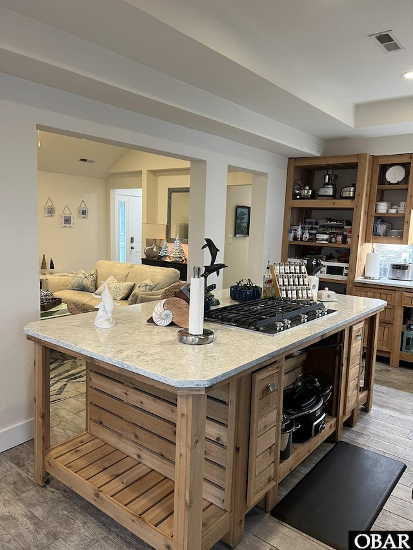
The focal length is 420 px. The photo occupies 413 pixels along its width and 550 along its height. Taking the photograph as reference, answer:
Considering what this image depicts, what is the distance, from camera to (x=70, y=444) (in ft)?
7.93

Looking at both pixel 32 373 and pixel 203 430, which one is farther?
pixel 32 373

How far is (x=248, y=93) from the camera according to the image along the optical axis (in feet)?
11.1

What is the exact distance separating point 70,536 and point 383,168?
4.92 metres

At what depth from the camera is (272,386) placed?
2.10 metres

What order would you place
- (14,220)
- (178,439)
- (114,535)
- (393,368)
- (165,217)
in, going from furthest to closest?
(165,217) > (393,368) > (14,220) > (114,535) > (178,439)

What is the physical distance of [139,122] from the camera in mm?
3441

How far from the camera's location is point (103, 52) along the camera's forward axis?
8.57 feet

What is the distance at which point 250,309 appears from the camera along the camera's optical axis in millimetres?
2740

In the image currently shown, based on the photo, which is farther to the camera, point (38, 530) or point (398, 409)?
point (398, 409)

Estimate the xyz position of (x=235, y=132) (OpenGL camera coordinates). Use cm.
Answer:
(28, 138, -403)

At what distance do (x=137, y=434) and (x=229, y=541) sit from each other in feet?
2.30

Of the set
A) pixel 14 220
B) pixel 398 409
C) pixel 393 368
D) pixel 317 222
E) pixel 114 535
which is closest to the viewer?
pixel 114 535

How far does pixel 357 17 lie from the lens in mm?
2547

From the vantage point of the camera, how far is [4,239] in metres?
2.64

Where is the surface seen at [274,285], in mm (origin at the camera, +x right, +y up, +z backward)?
(521, -84, -3184)

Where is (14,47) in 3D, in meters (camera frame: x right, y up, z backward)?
(-1.02, 1.21, -2.20)

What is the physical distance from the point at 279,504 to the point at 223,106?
121 inches

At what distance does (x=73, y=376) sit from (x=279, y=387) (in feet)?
8.48

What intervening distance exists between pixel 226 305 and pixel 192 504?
1541mm

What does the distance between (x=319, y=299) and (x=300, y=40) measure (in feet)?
6.26

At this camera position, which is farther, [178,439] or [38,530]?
[38,530]

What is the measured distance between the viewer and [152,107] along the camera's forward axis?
3.20 metres
